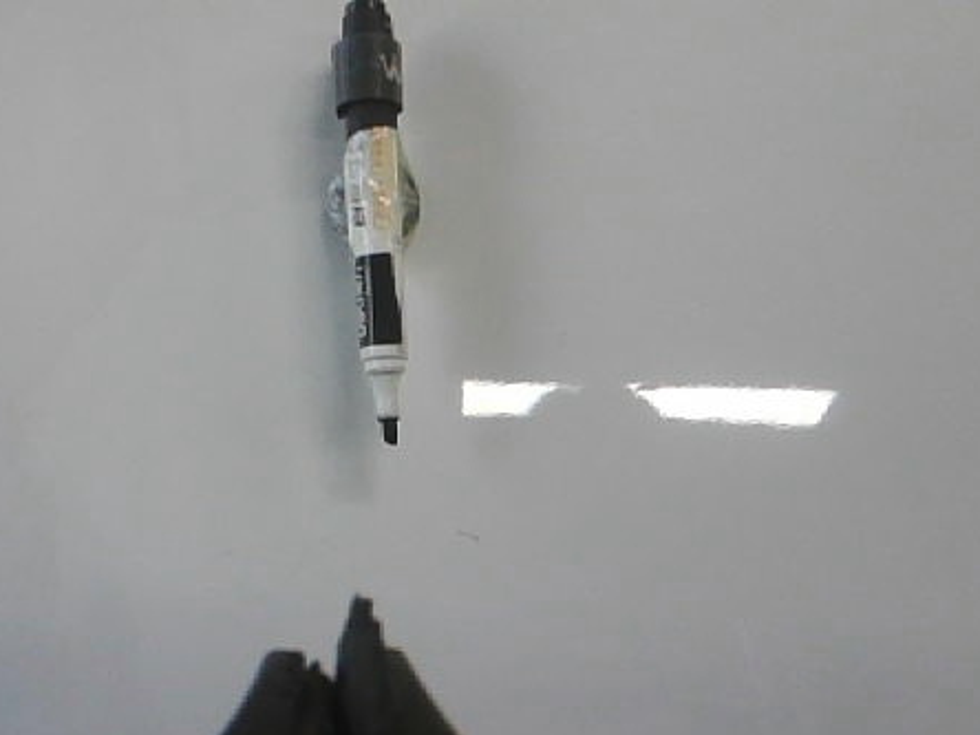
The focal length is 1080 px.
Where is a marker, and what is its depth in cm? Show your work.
Pixel: (369, 54)
Opposite edges: (347, 223), (402, 222)
Size in pixels = √((402 − 347)² + (223 − 222)²) = 55 px
Real size ≈ 1.7 cm
Distance from the camera = focal length × real size / size in pixels = 1080 × 1.7 / 55 = 33.4 cm
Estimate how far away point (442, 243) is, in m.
0.353
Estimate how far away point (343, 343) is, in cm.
35.4
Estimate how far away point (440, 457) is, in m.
0.352
